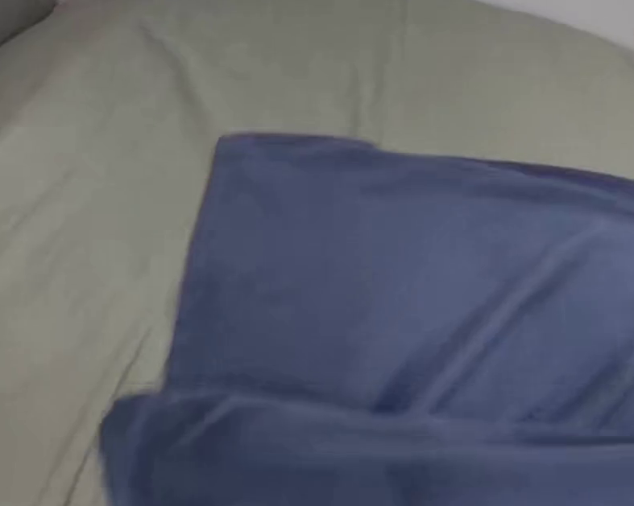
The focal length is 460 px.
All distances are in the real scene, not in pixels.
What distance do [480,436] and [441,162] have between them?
0.754ft

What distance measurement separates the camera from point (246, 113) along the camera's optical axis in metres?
0.40

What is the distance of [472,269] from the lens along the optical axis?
0.904 ft

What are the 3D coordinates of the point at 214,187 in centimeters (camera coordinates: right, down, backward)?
(-7.2, -4.8, -32.0)

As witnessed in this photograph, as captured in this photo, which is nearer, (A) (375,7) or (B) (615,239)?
(B) (615,239)

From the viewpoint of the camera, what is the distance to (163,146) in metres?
0.36

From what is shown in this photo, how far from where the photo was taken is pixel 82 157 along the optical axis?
348 millimetres

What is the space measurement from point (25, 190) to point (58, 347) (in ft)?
0.55

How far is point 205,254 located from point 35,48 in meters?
0.56

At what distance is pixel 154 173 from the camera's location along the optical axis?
13.05 inches

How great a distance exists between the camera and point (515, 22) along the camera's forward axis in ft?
2.58

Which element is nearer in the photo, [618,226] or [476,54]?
[618,226]

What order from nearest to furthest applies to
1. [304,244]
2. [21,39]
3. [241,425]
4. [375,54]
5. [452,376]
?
[241,425] < [452,376] < [304,244] < [375,54] < [21,39]

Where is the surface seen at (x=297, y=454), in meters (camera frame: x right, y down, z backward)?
(-0.008, 0.086, -0.182)

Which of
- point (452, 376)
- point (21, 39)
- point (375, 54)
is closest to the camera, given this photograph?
point (452, 376)

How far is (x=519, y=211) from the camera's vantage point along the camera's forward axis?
1.044 ft

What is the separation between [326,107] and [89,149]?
21.3cm

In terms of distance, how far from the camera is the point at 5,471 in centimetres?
17.1

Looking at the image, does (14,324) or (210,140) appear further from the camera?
(210,140)

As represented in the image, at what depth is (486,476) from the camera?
176 mm

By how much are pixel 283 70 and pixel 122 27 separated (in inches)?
12.11

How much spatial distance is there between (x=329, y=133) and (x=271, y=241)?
0.14m

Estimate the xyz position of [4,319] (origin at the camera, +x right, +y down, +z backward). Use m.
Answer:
(-0.188, 0.033, -0.233)
